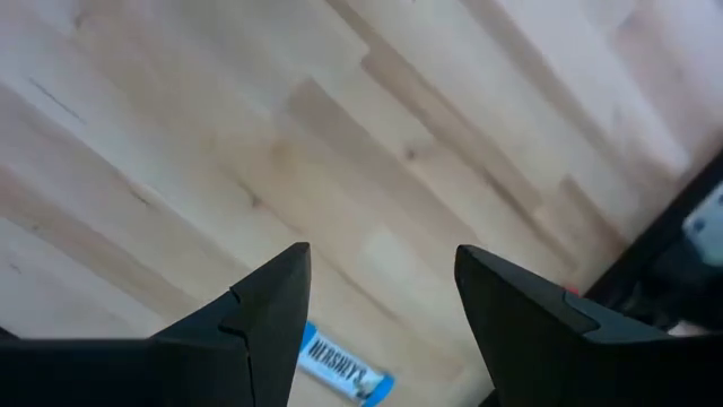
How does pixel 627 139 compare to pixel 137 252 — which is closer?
pixel 137 252

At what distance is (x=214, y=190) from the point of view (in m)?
0.259

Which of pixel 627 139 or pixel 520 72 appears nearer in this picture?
pixel 520 72

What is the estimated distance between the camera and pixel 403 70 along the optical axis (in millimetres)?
262

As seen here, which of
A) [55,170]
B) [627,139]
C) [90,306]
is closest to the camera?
[55,170]

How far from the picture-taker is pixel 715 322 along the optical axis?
0.257 meters

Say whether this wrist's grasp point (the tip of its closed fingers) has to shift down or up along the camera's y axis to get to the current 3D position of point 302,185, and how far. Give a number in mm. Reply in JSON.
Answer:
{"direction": "up", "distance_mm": 29}

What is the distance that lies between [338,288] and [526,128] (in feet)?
0.636

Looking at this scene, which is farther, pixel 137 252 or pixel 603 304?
pixel 603 304

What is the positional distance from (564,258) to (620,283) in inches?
2.14

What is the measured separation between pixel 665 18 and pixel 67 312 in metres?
0.502

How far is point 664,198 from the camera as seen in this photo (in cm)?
31.8

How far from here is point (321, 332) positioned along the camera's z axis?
295mm

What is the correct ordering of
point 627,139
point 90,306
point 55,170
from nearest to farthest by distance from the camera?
point 55,170 → point 90,306 → point 627,139

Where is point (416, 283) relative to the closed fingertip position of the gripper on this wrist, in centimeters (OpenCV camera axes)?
(3.5, 4.9, 19.0)

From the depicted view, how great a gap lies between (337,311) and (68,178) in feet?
0.692

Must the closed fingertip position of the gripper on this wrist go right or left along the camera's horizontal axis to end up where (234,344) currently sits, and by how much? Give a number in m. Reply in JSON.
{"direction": "left", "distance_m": 0.030}

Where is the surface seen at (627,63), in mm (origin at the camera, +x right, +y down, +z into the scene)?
(212, -108, 287)

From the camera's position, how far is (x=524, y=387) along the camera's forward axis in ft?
0.240

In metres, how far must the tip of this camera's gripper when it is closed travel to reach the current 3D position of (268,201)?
0.176

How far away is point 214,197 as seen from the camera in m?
0.260

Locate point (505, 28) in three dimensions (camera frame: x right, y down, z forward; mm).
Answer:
(107, -125, 267)

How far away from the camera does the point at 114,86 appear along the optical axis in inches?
9.29

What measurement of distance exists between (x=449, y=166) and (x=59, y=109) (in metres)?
0.268

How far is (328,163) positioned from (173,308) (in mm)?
158

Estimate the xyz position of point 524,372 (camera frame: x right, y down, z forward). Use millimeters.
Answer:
(33, 34, 73)

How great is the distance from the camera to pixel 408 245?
291mm
